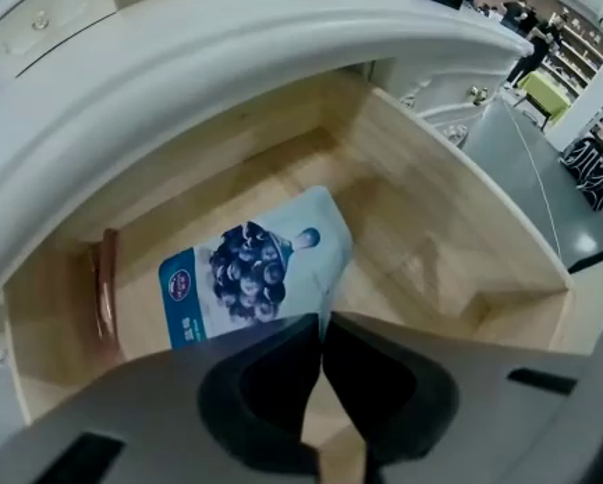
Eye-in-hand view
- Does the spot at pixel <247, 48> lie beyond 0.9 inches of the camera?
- yes
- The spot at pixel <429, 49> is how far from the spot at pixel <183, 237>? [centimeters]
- Somewhere around 24.9 centimeters.
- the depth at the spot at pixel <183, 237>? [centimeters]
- About 16.8 centimeters from the camera.
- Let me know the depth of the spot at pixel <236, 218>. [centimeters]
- Close to 17.4 centimeters.
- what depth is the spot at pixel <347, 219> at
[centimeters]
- About 17.5 centimeters from the camera.
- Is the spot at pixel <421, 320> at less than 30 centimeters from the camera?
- yes
